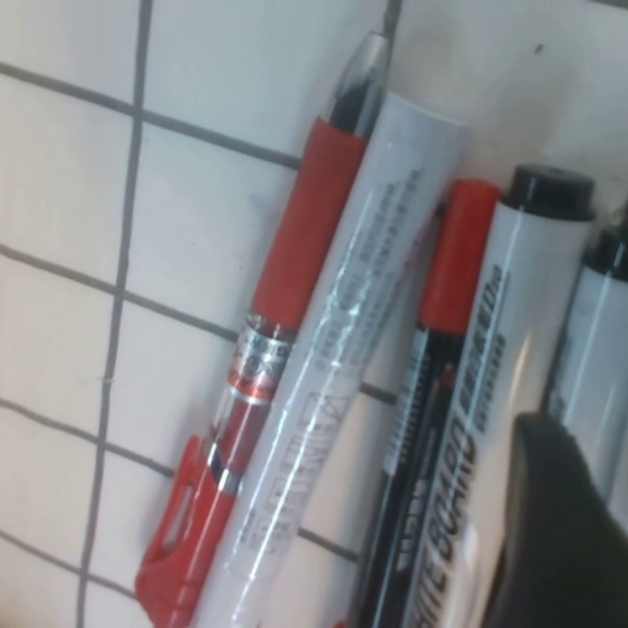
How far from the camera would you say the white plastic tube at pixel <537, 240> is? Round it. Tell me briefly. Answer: Close to 13 cm.
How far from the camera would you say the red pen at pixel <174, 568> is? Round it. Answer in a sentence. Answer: It's about 18 cm away.
